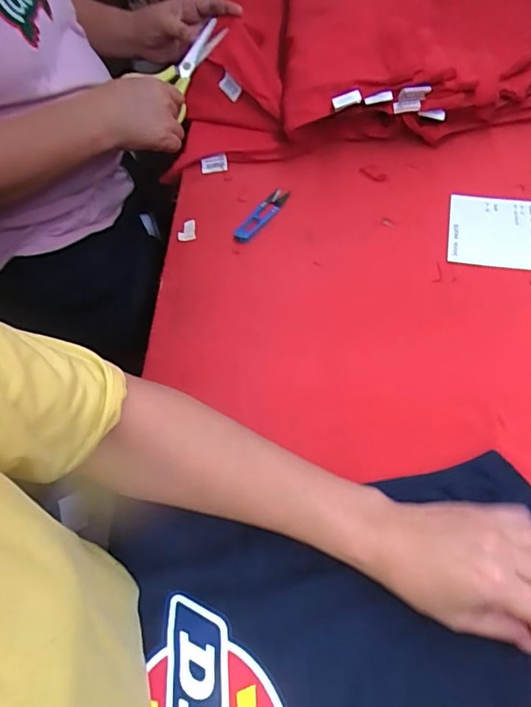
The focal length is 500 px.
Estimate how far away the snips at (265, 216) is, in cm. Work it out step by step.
Edges: (236, 241), (287, 191)
Actual size ≈ 8.6 cm
Size in the image = √((287 − 236)² + (241 − 191)²) = 71 px
Distance = focal length × actual size ÷ size in the image = 500 × 8.6 ÷ 71 = 60.6 cm
